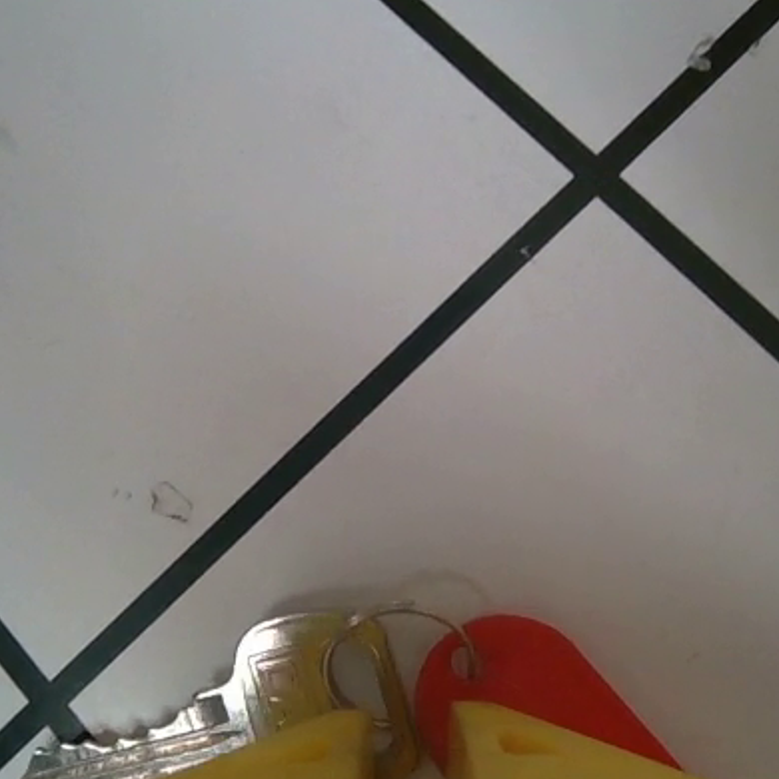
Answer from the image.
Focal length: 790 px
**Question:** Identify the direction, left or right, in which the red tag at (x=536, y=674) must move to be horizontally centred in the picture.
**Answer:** Left.

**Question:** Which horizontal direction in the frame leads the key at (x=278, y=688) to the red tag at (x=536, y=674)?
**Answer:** Right.

